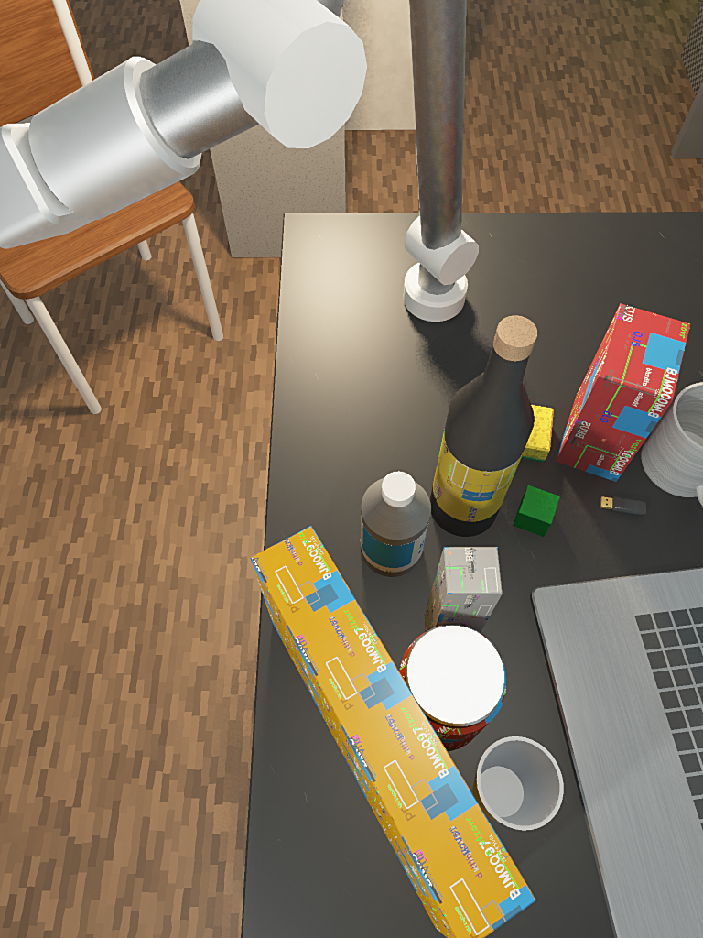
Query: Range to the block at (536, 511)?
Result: About 76.0 cm
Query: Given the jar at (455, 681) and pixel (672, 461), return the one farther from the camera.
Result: Pixel (672, 461)
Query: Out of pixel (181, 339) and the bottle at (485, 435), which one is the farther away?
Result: Pixel (181, 339)
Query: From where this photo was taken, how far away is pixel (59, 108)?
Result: About 38.4 cm
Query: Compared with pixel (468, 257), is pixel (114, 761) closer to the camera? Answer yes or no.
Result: No
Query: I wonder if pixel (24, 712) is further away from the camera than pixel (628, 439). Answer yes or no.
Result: Yes
